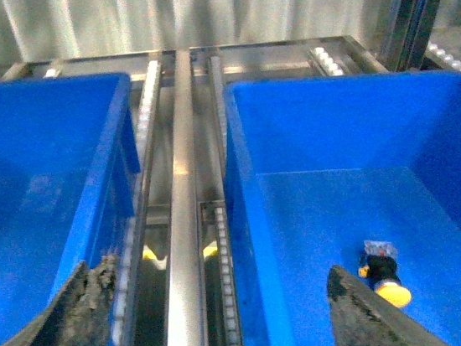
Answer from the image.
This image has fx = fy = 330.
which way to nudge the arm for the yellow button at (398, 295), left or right right
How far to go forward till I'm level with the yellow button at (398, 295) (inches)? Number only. 7.5
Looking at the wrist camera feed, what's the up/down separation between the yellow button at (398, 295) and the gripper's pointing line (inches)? 8.3 down
